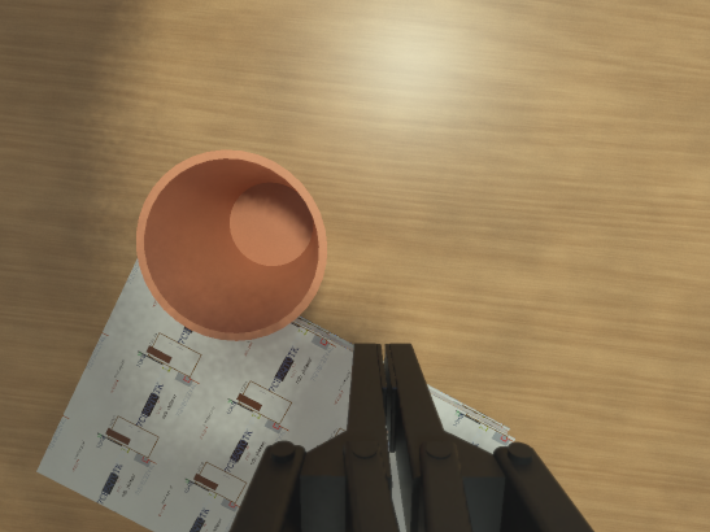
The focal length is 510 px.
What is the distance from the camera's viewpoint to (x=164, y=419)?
0.28 meters

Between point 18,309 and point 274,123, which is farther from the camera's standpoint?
point 18,309

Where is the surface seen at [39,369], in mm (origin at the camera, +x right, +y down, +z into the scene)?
(-176, 58, 284)

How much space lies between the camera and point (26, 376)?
285mm

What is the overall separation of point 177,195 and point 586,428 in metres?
0.24

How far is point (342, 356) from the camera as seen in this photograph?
26.5cm

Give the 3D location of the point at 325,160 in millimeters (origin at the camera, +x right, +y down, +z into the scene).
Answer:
(-15, -54, 258)

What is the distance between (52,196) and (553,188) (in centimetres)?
25.8

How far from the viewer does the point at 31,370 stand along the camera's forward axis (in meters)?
0.28

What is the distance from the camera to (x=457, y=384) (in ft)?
0.91

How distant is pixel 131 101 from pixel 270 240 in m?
0.10

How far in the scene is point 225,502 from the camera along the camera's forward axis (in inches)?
11.13

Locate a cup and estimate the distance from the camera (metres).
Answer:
(231,245), 0.259 metres

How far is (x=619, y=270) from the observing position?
26.5 cm

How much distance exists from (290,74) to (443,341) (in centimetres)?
15.8

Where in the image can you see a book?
[209,418]

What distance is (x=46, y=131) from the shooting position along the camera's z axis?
25.9cm
